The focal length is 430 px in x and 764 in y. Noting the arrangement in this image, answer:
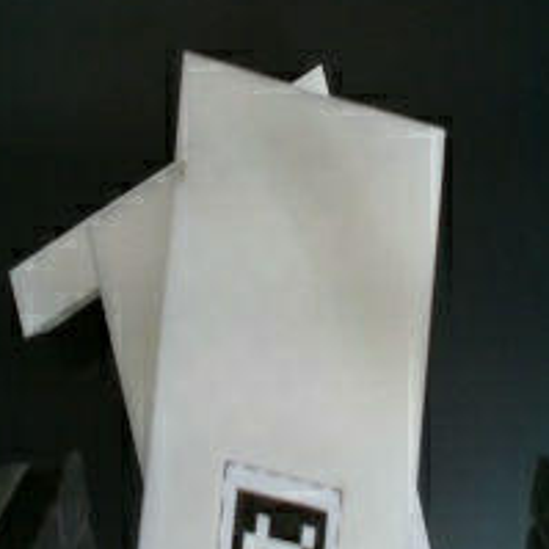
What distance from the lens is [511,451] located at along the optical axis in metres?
0.27

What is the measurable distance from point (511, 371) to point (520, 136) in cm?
8.2

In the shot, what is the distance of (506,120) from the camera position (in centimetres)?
26.9

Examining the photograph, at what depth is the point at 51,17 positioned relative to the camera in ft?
0.81

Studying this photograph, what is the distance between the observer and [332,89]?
26.0 cm

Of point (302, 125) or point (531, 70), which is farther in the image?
point (531, 70)

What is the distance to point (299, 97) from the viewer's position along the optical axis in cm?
9.3

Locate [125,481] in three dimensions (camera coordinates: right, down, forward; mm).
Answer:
(-85, 66, 251)

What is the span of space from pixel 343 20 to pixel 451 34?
67 millimetres

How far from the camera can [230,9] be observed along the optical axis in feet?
0.84

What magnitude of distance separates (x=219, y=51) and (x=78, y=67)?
0.260 ft

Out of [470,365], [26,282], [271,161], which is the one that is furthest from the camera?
[470,365]

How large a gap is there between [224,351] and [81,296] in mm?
153

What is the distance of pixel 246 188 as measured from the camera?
92mm

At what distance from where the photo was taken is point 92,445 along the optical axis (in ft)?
0.82

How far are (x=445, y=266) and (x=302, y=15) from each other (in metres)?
0.12

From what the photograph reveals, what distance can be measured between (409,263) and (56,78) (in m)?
0.23

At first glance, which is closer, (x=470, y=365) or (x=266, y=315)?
(x=266, y=315)

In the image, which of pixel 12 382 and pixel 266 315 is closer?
pixel 266 315

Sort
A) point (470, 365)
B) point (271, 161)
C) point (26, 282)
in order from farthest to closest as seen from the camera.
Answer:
point (470, 365) > point (26, 282) > point (271, 161)

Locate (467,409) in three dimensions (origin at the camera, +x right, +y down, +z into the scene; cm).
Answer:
(11.8, 4.6, 26.6)

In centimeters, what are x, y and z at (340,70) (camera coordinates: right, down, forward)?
(4.0, -6.9, 26.0)

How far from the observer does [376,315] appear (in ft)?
0.31
